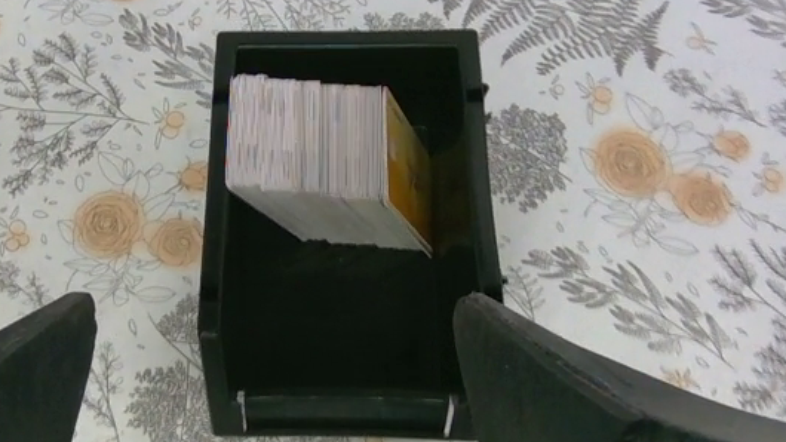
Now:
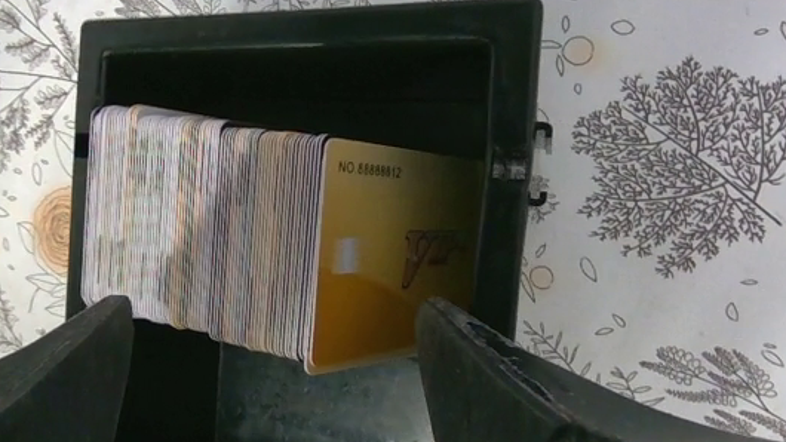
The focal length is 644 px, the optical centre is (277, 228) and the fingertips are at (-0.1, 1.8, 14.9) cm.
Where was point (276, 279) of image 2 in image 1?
[362, 161]
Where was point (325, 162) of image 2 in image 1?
[385, 100]
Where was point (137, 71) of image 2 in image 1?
[255, 59]
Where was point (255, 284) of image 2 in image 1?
[349, 164]
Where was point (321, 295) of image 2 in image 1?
[389, 167]
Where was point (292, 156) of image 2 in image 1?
[365, 96]
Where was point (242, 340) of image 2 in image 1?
[342, 192]
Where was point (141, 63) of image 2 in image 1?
[258, 54]
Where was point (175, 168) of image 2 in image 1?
[292, 104]
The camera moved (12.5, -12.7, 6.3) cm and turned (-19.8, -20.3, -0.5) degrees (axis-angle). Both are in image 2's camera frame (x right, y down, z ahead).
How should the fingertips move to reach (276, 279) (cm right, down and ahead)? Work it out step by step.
Match in image 1: (362, 161)
Lens distortion: small
Without the rotation = (362, 161) rotated by (19.8, 20.3, 0.5) degrees = (647, -109)
Disparity in y = -109 - 279 = -388 px
Pixels from centre = -109 - 228 = -337 px
Depth = (focal length * move down - pixels from centre * move ahead) / disparity = (644 * (-12.7) - (-337) * 6.3) / (-388) = (-8178.8 - (-2123.1)) / (-388) = -6055.7 / (-388) = 15.6 cm
Right of the camera = (x - centre x) * depth / focal length = (276 - 277) * 15.6 / 644 = 0.0 cm
Down from the camera = (y - centre y) * depth / focal length = (279 - 228) * 15.6 / 644 = 1.2 cm
From the fingertips = (right, down, depth) - fingertips = (0.0, 1.2, 15.6) - (-0.1, 1.8, 14.9) = (0.1, -0.6, 0.7) cm
If I closed now, would that point be between the fingertips? maybe
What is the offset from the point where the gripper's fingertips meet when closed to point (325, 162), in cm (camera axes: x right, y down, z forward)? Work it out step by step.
Match in image 1: (385, 100)
Lens distortion: small
Without the rotation = (385, 100) rotated by (19.8, 20.3, 0.5) degrees = (693, -202)
Disparity in x = 693 - 325 = 368 px
Pixels from centre = 693 - 277 = 416 px
Depth = (focal length * move right - pixels from centre * move ahead) / disparity = (644 * 12.5 - 416 * 6.3) / 368 = (8050 - 2620.8) / 368 = 5429.2 / 368 = 14.8 cm
Right of the camera = (x - centre x) * depth / focal length = (325 - 277) * 14.8 / 644 = 1.1 cm
Down from the camera = (y - centre y) * depth / focal length = (162 - 228) * 14.8 / 644 = -1.5 cm
From the fingertips = (right, down, depth) - fingertips = (1.1, -1.5, 14.8) - (-0.1, 1.8, 14.9) = (1.2, -3.3, -0.1) cm
If I closed now, would that point be between the fingertips? no
